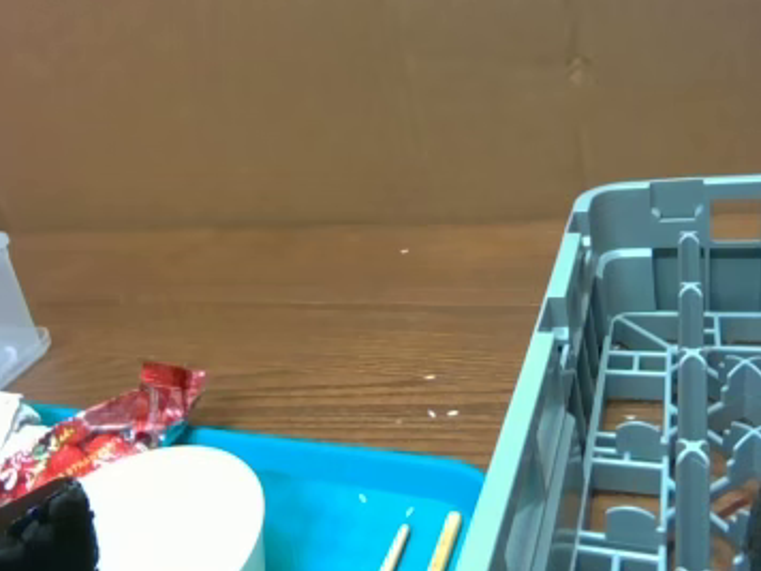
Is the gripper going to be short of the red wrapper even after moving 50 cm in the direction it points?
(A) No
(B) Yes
(A)
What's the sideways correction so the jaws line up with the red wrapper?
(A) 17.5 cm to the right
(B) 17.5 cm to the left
(B)
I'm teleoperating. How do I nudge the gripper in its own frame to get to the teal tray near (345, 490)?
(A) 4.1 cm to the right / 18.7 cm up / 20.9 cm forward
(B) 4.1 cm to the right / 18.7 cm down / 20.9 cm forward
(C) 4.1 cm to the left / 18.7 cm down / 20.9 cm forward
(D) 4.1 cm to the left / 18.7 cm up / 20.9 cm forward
(C)
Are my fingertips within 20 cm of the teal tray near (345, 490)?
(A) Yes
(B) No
(B)
